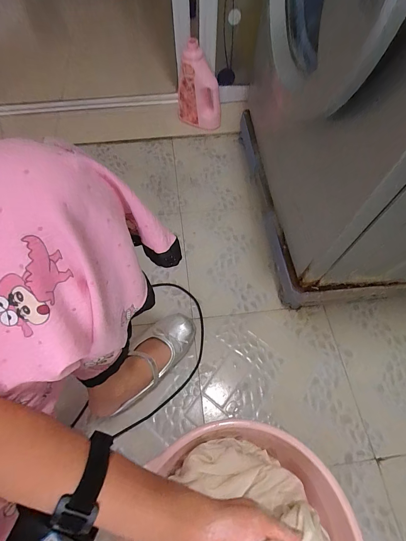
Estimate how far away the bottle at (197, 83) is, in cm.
85.6
